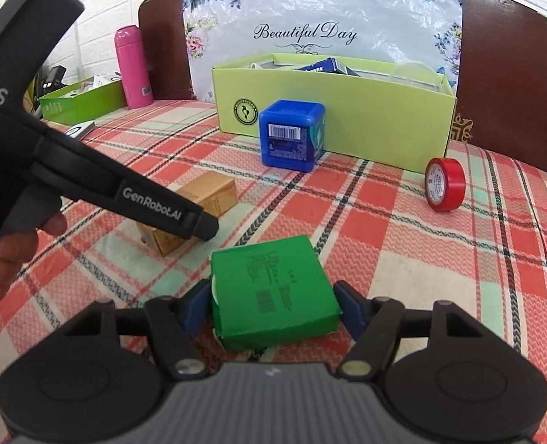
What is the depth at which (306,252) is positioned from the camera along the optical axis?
0.14m

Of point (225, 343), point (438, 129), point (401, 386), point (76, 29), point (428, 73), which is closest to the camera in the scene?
point (401, 386)

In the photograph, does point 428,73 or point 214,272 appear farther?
point 428,73

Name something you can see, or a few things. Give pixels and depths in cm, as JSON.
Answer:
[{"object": "green box", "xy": [271, 289], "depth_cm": 12.8}, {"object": "pink bottle", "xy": [131, 68], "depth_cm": 49.8}]

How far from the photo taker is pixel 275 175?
272 millimetres

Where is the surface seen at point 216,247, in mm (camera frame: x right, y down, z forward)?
(-41, 18, 198)

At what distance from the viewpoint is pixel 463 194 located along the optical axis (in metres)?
0.20

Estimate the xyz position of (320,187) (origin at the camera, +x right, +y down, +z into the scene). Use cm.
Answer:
(4.2, -3.1, 25.4)

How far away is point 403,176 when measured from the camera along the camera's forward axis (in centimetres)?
26.4

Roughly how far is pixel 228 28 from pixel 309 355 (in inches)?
19.97

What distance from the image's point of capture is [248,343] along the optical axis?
0.374 ft

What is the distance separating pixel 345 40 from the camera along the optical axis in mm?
350

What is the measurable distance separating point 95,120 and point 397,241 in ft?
2.03

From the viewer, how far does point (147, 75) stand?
54.0 centimetres

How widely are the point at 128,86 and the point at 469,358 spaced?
2.262ft

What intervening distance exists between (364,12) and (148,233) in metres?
0.40

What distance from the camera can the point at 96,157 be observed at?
0.294ft

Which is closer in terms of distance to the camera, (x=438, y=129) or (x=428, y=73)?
(x=438, y=129)
